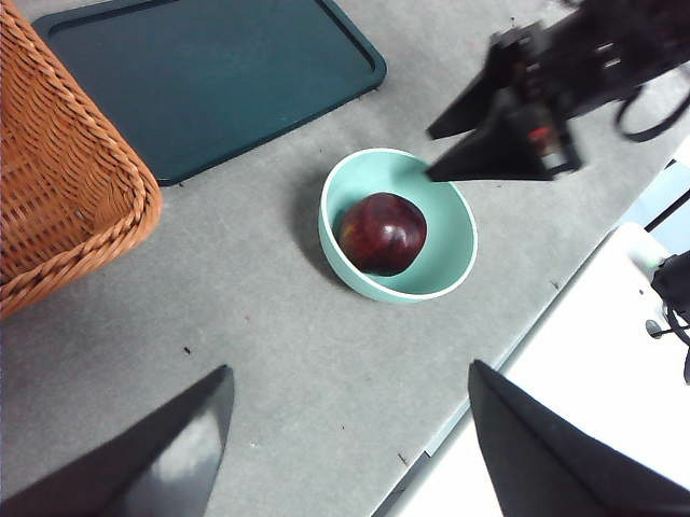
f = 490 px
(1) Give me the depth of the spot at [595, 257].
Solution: It's roughly 481 mm from the lens.
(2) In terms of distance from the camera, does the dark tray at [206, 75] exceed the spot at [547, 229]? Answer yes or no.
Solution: no
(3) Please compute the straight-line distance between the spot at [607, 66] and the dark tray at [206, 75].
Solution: About 291 mm apart.
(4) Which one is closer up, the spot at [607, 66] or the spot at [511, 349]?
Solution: the spot at [607, 66]
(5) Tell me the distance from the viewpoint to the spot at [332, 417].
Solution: It's 326 mm away.
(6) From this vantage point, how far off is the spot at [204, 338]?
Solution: Close to 317 mm.
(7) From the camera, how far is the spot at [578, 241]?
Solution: Estimated at 481 mm.
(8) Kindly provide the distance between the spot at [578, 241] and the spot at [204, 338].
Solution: I'd say 363 mm.
